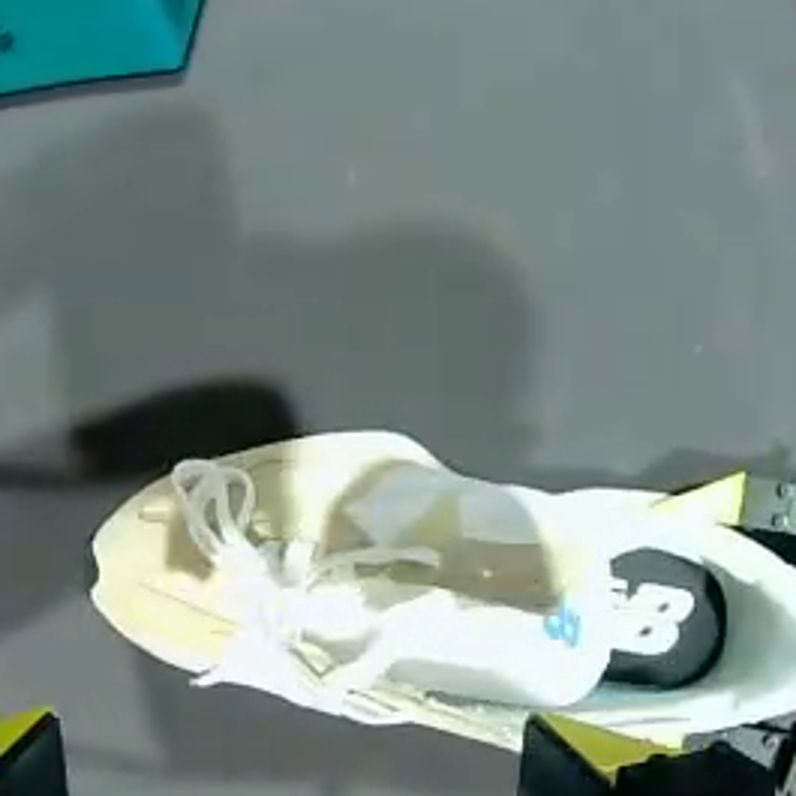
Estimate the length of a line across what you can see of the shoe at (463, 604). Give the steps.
True size ~ 8.4 cm
Edges: (435, 729), (491, 483)
Size in the image = sqrt((491 - 435)**2 + (729 - 483)**2) = 252 px
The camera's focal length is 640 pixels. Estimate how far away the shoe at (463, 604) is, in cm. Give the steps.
Depth = focal length * true size / size in the image = 640 * 8.4 / 252 = 21.3 cm
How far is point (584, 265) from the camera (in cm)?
26.9
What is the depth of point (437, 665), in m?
0.20
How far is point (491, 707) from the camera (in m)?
0.20
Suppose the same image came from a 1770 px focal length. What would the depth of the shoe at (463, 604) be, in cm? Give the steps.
Depth = focal length * true size / size in the image = 1770 * 8.4 / 252 = 59.0 cm
